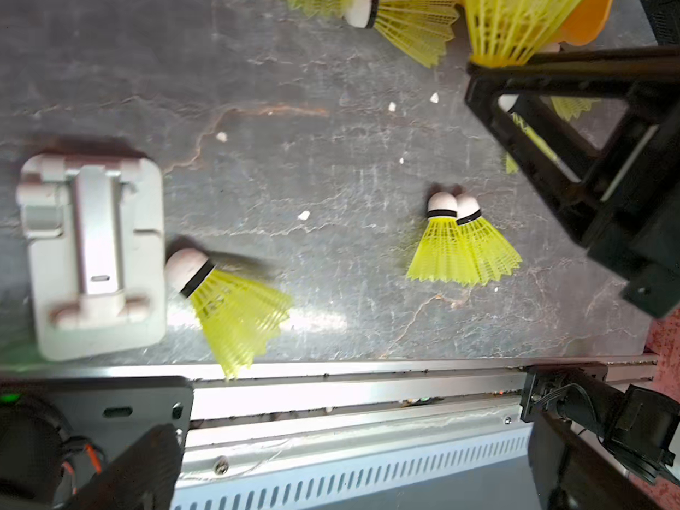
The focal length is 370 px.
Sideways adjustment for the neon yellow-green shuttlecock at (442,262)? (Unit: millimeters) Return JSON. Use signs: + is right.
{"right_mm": 75}
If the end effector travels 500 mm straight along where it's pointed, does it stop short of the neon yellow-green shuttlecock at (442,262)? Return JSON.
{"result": false}
